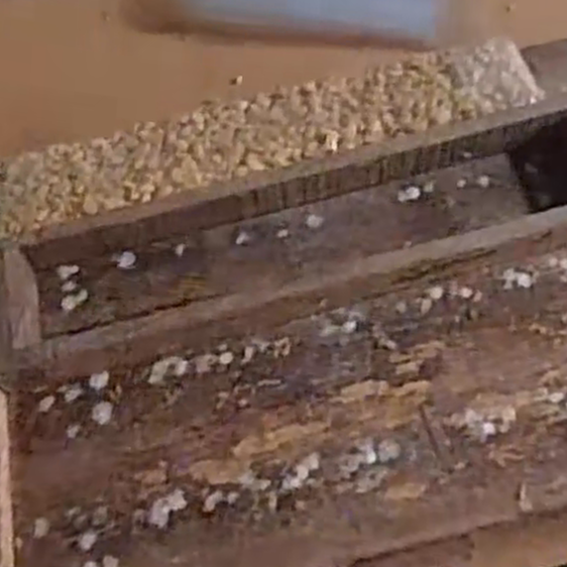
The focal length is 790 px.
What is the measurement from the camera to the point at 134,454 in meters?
0.472

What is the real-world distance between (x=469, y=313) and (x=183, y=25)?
359 millimetres

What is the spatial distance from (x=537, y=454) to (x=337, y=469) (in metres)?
0.112

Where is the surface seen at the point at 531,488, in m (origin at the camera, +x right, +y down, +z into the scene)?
(0.135, 0.109, 0.456)

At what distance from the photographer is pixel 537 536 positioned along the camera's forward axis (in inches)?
19.68

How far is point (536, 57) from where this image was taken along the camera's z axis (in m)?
0.576

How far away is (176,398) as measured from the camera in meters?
0.484

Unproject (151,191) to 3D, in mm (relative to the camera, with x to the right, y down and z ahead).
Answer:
(-85, -61, 505)

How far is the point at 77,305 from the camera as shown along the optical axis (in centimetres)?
51.2

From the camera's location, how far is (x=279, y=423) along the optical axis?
1.563 ft

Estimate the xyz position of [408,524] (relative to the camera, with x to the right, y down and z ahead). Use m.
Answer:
(0.067, 0.126, 0.452)

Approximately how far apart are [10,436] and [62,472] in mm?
36

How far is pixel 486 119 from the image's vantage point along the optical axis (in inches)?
20.24

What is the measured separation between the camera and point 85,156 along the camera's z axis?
0.517 meters

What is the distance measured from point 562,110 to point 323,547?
308 millimetres

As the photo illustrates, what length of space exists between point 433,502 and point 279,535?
0.085m

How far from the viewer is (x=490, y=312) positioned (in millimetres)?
500

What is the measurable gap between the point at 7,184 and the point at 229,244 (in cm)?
15.1
